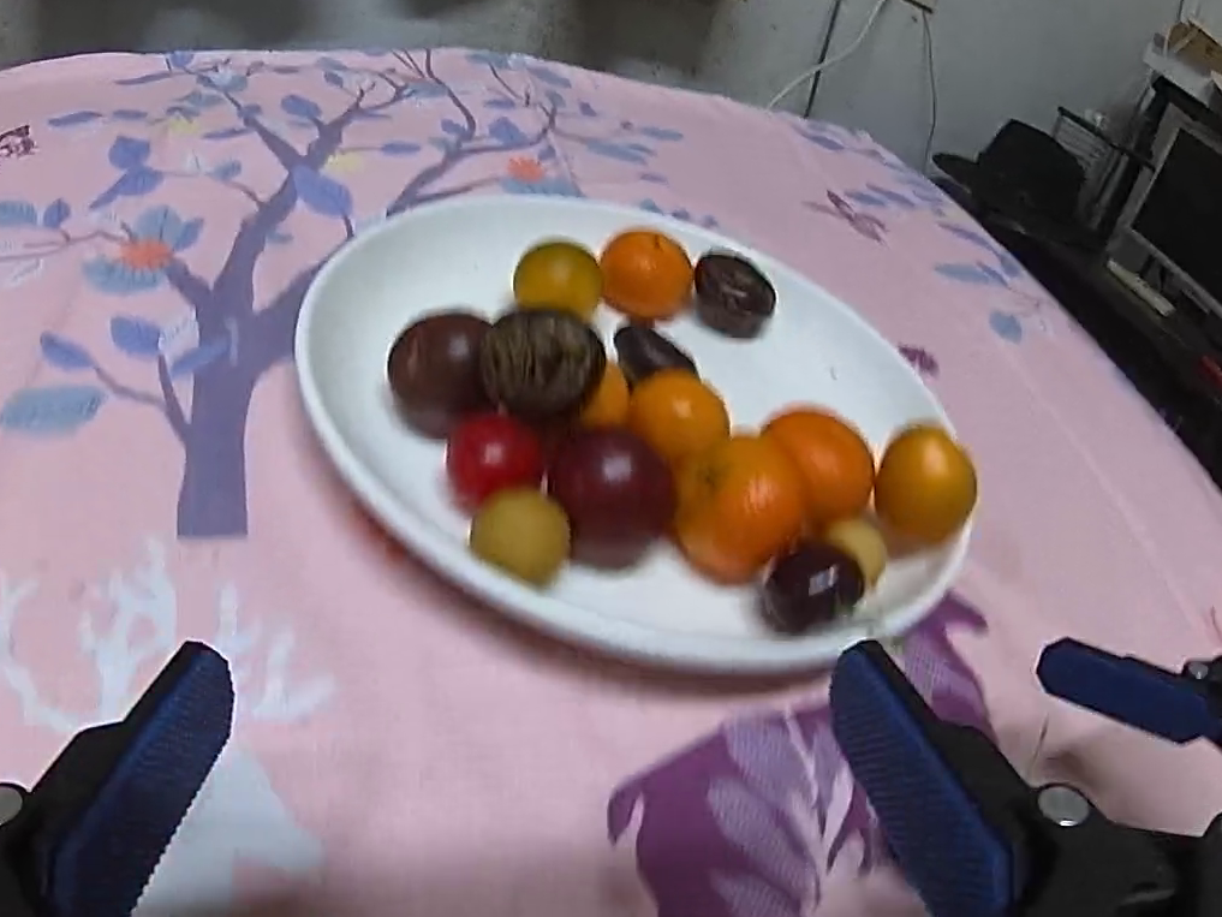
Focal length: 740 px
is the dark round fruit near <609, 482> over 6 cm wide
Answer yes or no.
no

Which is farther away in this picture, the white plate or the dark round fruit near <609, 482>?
the white plate

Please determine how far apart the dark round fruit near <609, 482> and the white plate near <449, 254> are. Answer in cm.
15.6 cm

